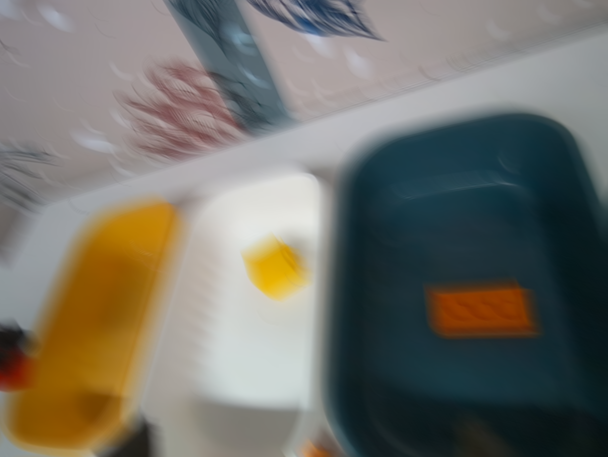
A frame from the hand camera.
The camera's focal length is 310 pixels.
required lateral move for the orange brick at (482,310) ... Right.
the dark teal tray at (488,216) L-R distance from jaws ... Right: 156 millimeters.
